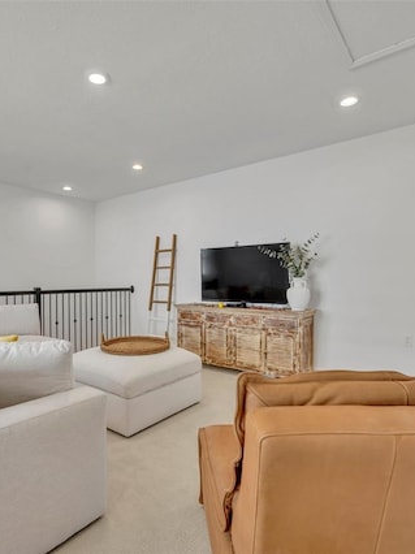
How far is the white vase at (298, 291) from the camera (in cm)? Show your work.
Endpoints: (298, 277), (298, 310)
Real size ≈ 37.1 cm
Size in pixels = 310 − 277 = 33 px
Focal length ≈ 340 px
Distance from the camera = focal length × real size / size in pixels = 340 × 37.1 / 33 = 382.2 cm
